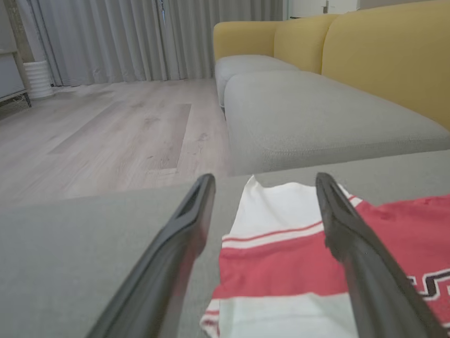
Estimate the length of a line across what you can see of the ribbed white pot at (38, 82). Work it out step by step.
Actual span ≈ 34.2 cm
Edge pixels: (35, 61), (41, 97)
Span in the image = √((41 − 35)² + (97 − 61)²) = 36 px
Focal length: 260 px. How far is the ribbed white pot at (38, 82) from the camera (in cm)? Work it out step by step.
Distance from the camera = focal length × actual span ÷ span in the image = 260 × 34.2 ÷ 36 = 247.0 cm
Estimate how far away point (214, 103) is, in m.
2.248
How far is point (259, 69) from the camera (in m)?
1.624
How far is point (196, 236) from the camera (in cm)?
8.1
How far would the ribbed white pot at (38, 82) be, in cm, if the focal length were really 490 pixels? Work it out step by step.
Distance from the camera = focal length × actual span ÷ span in the image = 490 × 34.2 ÷ 36 = 465.5 cm
